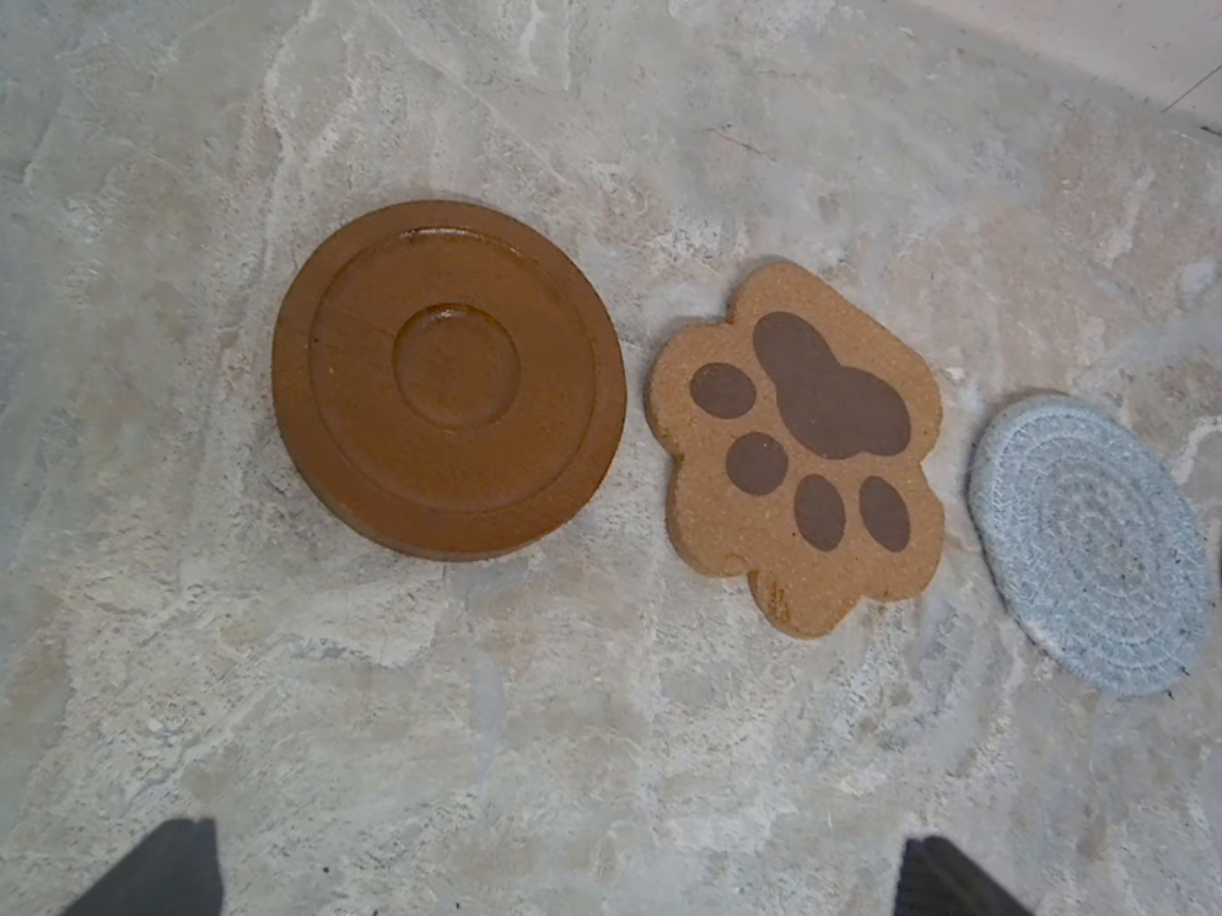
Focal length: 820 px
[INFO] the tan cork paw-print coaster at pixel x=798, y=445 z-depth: 288 millimeters
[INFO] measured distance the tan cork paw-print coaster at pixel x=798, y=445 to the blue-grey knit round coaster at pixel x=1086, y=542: 123 millimeters
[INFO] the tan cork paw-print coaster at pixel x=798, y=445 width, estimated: 119 millimeters
